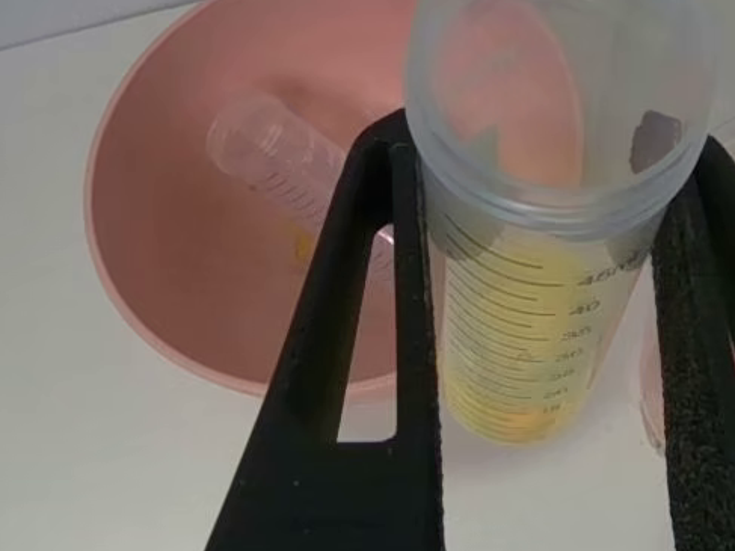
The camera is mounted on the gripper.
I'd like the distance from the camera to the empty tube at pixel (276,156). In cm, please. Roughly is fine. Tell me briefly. 33 cm, roughly.
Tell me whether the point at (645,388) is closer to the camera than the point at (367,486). nope
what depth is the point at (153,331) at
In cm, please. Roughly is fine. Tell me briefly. The depth is 27 cm.
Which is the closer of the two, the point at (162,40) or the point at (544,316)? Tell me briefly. That would be the point at (544,316).
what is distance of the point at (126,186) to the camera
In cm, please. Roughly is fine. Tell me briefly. It's roughly 31 cm from the lens.
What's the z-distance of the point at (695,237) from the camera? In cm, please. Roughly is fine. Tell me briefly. Roughly 10 cm from the viewpoint.
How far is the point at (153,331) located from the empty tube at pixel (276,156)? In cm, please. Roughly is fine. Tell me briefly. They're about 8 cm apart.
